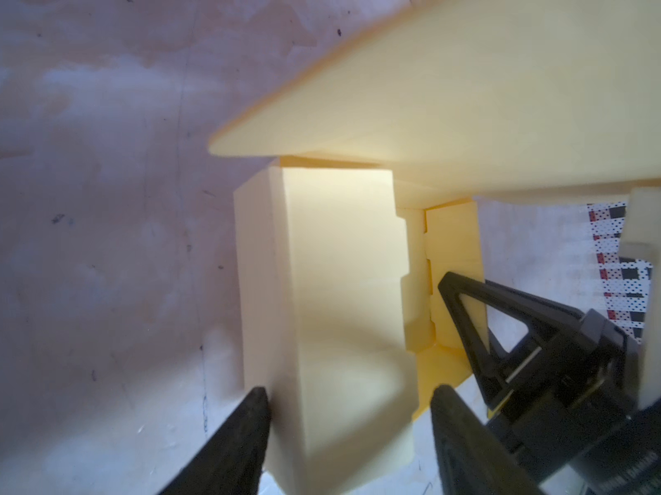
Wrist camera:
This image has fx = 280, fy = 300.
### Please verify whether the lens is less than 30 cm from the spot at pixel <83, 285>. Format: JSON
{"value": true}

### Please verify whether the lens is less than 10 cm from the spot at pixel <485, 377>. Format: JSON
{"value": false}

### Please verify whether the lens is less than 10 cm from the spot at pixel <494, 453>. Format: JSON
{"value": true}

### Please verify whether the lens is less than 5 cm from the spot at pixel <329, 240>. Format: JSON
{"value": false}

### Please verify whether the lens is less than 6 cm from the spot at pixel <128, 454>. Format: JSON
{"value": false}

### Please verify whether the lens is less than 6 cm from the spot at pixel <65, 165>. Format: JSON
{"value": false}

